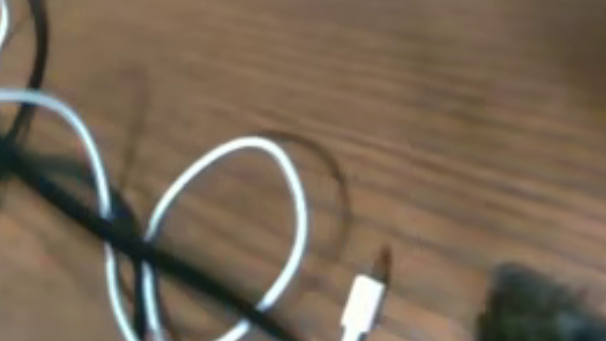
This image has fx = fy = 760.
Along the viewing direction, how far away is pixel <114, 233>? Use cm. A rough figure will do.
31 centimeters
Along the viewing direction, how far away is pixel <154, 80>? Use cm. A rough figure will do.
33 centimeters
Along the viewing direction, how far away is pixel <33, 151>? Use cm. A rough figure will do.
34 centimeters
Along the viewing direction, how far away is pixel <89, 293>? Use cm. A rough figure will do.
31 centimeters
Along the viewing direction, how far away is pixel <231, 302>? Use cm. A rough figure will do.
28 centimeters
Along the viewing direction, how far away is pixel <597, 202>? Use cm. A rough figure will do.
25 centimeters
